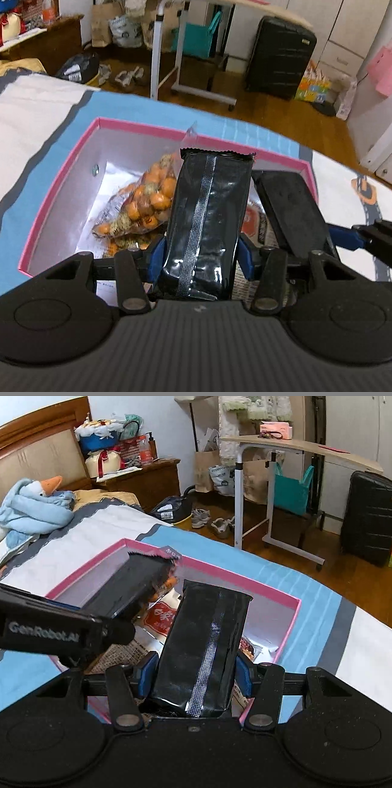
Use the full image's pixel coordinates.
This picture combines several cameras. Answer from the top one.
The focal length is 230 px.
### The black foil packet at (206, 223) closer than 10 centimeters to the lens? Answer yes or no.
no

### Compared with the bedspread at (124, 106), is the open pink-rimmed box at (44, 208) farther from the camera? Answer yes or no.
no

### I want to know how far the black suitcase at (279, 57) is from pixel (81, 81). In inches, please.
About 43.7 inches apart.

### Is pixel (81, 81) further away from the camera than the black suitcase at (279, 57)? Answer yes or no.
no

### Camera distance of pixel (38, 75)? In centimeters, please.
Approximately 51.4 centimeters.

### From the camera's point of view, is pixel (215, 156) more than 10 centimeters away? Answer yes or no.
yes

